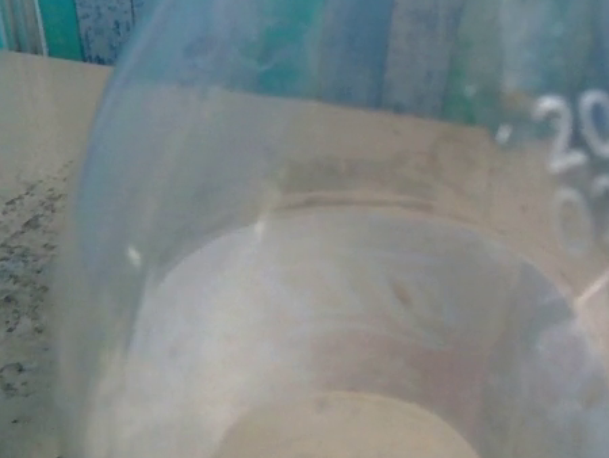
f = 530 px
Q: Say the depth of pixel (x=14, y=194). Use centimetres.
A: Around 39.2 centimetres.
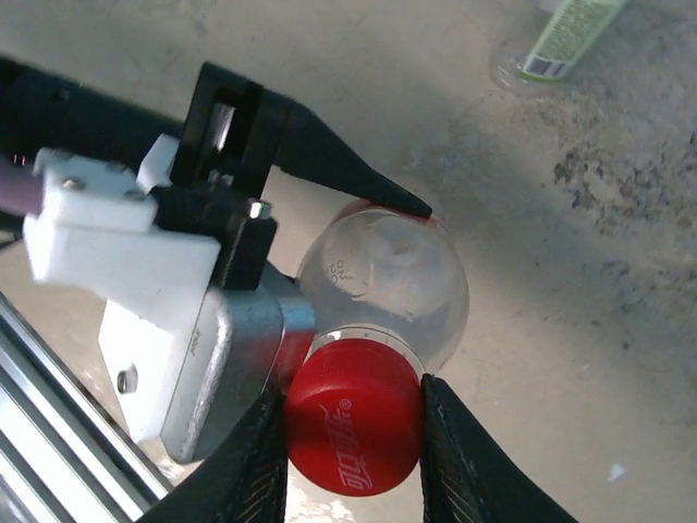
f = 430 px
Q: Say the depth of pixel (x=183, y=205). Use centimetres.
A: Around 7.8 centimetres.
